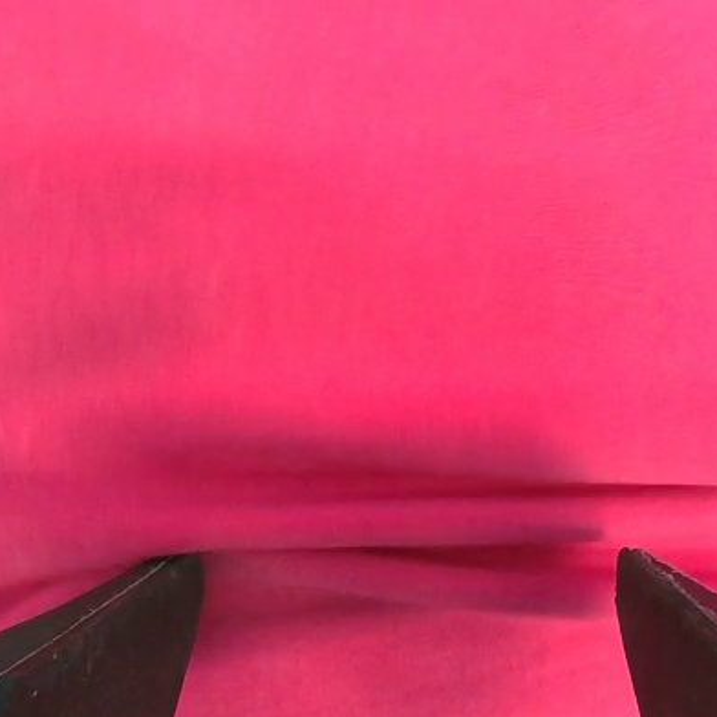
what's the side-to-side gap from the fingers to the pink cloth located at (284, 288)
Tell me briefly.

About 2.2cm left.

How deep is the pink cloth relative to the fingertips, in the gripper's pointing direction? Tell me briefly.

Still 3.1cm.

